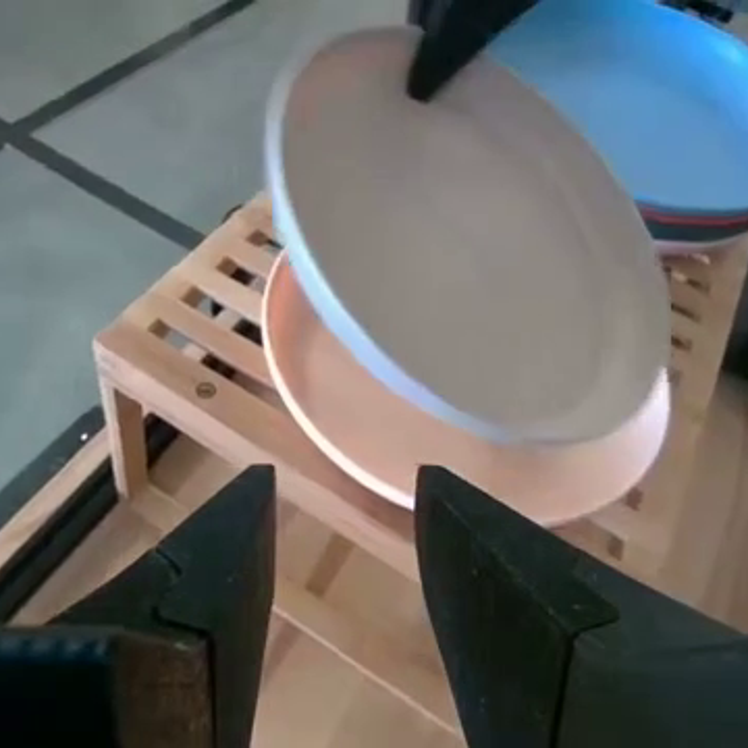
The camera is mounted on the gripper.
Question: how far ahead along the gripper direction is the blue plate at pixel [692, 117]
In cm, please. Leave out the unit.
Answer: 35.0

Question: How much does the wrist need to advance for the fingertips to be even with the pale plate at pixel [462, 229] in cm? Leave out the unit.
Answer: 19.6

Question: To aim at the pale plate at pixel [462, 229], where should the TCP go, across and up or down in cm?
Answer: right 6.2, up 1.8

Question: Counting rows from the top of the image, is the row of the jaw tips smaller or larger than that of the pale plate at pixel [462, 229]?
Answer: Larger.

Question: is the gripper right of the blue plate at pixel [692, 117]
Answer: No.

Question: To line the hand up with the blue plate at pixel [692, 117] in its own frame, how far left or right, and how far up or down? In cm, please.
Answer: right 23.7, up 6.7

